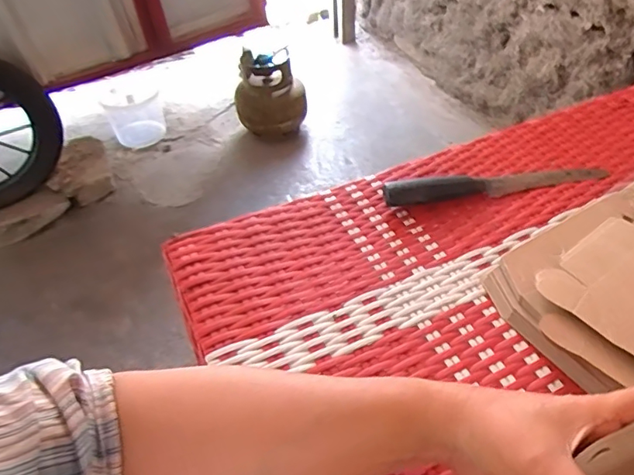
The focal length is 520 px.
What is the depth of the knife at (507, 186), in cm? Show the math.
Edges: (382, 195), (608, 172)
Real size across the line of sight: about 23.8 cm
Apparent size = sqrt((608 - 382)^2 + (195 - 172)^2) = 227 px
Depth = focal length * real size / apparent size = 520 * 23.8 / 227 = 54.5 cm
